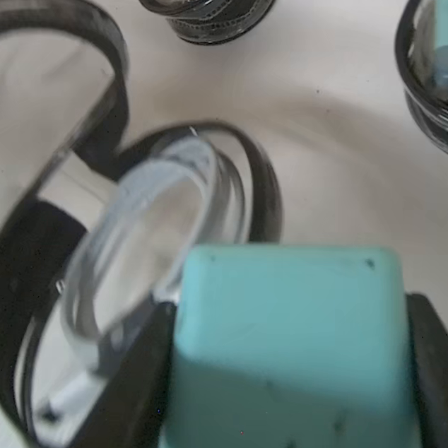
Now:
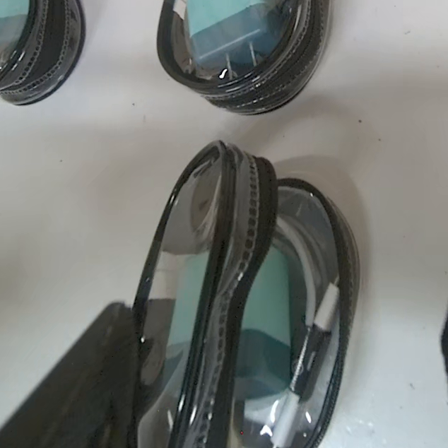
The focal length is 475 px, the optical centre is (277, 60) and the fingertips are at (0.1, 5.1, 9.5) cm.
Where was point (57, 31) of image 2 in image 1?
out of view
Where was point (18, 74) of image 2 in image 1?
[208, 10]
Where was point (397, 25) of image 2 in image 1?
out of view
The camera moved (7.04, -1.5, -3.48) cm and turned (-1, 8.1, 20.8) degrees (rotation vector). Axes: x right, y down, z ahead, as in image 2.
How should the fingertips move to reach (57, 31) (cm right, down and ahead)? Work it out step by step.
Same point in image 1: out of view, so can't triangulate
Depth ≈ 27.7 cm
Right of the camera = (x - centre x) × depth / focal length = (57 - 277) × 27.7 / 475 = -12.8 cm
Down from the camera = (y - centre y) × depth / focal length = (31 - 60) × 27.7 / 475 = -1.7 cm
From the fingertips = (right, down, depth) - fingertips = (-12.8, -1.7, 27.7) - (0.1, 5.1, 9.5) = (-12.9, -6.8, 18.2) cm
Would the fingertips close on that exact spot? no
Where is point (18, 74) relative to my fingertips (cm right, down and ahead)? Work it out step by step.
Same point in image 1: (208, 10)
Lens distortion: small
Corrected for the turn = (208, 10) rotated by (1, -8.1, -20.8) degrees = (123, 41)
Shift in x = 123 - 18 = 105 px
Pixels from centre = 123 - 277 = -154 px
Depth = (focal length × move right - pixels from centre × move ahead) / shift = (475 × 7.04 - (-154) × (-3.48)) / 105 = (3344 - 535.92) / 105 = 2808.08 / 105 = 26.7 cm
Right of the camera = (x - centre x) × depth / focal length = (18 - 277) × 26.7 / 475 = -14.6 cm
Down from the camera = (y - centre y) × depth / focal length = (74 - 60) × 26.7 / 475 = 0.8 cm
From the fingertips = (right, down, depth) - fingertips = (-14.6, 0.8, 26.7) - (0.1, 5.1, 9.5) = (-14.7, -4.3, 17.2) cm
Would the fingertips close on that exact spot? no
